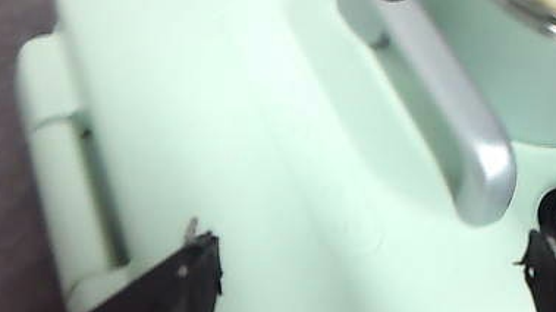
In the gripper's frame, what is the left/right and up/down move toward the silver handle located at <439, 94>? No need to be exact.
It's 3 centimeters right and 3 centimeters down.
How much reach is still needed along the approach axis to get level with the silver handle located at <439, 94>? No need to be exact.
That'd be 17 centimeters.
